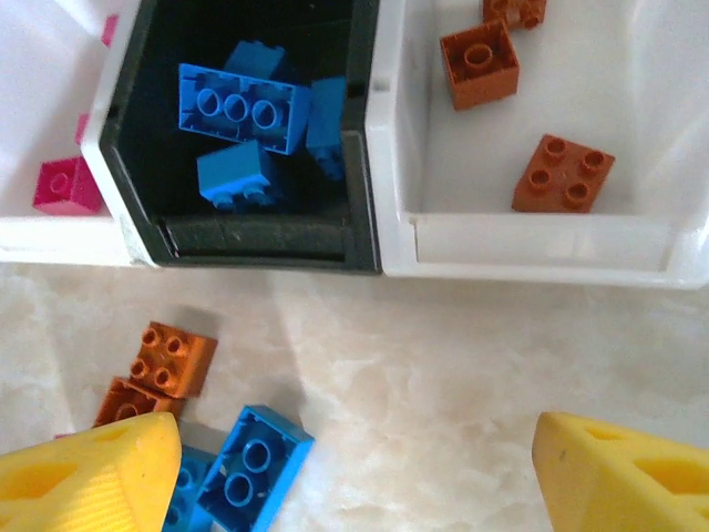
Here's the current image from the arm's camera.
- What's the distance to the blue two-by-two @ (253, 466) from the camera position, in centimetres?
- 19.0 cm
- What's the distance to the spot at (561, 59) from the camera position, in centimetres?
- 22.2 cm
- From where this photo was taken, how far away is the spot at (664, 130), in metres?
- 0.174 m
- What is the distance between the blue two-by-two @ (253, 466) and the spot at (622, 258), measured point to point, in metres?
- 0.171 m
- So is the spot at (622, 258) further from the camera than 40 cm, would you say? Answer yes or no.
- no
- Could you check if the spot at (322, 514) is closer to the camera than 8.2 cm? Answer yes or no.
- no
